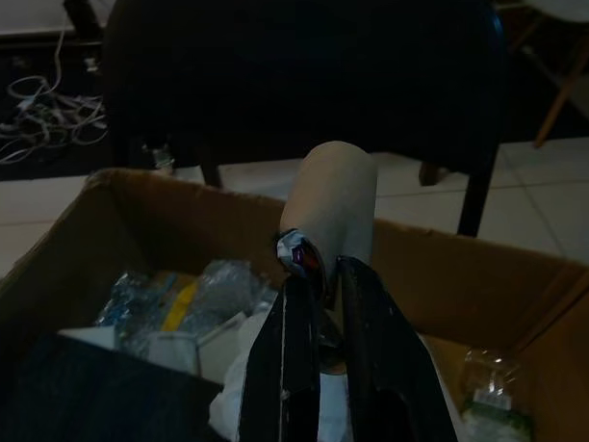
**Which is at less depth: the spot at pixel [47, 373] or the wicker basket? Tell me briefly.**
The camera can't see the wicker basket from here.

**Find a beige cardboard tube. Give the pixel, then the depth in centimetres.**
[329, 190], 12.2 centimetres

